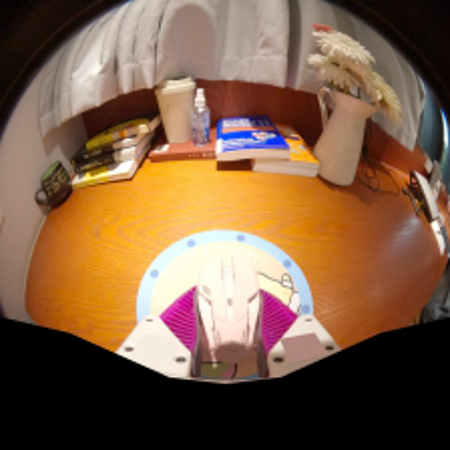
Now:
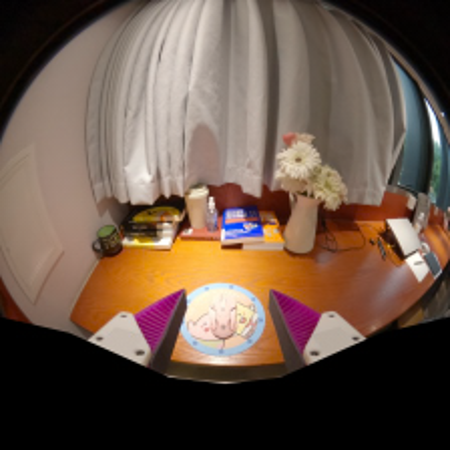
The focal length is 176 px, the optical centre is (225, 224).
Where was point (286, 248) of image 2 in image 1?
[320, 175]
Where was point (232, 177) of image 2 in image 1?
[232, 73]
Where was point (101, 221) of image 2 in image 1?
[47, 162]
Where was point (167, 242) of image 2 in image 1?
[128, 166]
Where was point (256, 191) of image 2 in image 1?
[277, 77]
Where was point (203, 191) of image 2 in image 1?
[187, 83]
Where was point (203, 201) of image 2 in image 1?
[187, 97]
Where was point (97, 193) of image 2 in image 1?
[43, 126]
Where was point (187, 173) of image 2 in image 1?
[161, 56]
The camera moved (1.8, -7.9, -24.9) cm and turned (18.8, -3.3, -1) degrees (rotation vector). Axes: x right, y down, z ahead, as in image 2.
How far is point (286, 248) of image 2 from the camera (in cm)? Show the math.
Same point in image 1: (320, 175)
Lens distortion: too large to triangulate
Depth ~ 60.6 cm
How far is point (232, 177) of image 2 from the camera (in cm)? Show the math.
Same point in image 1: (232, 73)
Lens distortion: too large to triangulate
Depth ~ 65.6 cm
